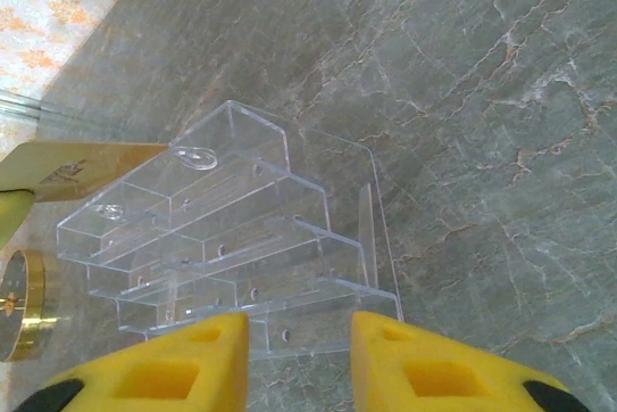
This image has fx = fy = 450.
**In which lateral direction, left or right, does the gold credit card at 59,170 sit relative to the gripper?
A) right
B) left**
B

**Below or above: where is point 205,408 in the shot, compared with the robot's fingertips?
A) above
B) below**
B

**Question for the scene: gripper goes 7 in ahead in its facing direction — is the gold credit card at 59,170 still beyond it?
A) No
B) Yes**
A

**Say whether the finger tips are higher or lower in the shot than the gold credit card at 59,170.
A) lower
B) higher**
A

